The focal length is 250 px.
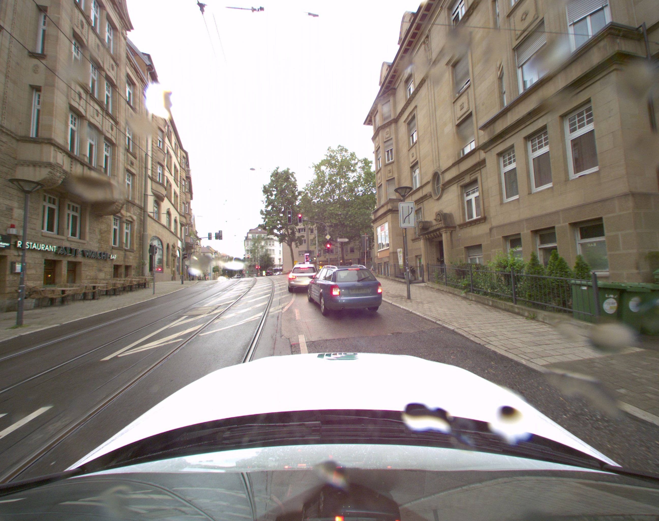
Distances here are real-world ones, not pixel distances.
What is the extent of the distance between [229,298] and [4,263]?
8002 millimetres

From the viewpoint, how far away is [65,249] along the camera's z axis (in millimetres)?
11752

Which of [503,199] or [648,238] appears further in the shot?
[503,199]

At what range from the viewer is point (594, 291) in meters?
4.61

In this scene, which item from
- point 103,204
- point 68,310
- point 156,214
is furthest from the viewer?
point 156,214

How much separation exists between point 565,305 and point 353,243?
53301mm

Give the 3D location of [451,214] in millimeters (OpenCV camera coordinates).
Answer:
(6432, -2412, 13538)

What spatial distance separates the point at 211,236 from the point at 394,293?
98.2 feet

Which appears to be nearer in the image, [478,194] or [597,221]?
[597,221]

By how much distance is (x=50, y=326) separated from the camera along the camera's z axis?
718 cm

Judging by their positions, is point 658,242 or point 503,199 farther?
point 503,199

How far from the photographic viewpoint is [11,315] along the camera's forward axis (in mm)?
8470

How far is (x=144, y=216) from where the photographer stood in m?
19.3

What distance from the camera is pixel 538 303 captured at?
6174 mm

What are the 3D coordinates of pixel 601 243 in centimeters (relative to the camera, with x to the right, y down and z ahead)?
(703, -40, 649)

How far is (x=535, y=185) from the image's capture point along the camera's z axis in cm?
821

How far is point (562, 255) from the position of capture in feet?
23.7

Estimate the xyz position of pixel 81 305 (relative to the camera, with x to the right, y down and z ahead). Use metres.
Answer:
(-11.13, 2.00, 10.85)

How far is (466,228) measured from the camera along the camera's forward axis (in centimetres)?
1256

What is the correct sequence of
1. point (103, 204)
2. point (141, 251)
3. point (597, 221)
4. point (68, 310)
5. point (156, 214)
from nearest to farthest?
point (597, 221) → point (68, 310) → point (103, 204) → point (141, 251) → point (156, 214)

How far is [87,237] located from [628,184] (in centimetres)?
2179

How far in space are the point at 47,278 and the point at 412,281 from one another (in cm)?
1849

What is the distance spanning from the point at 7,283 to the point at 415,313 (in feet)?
48.3
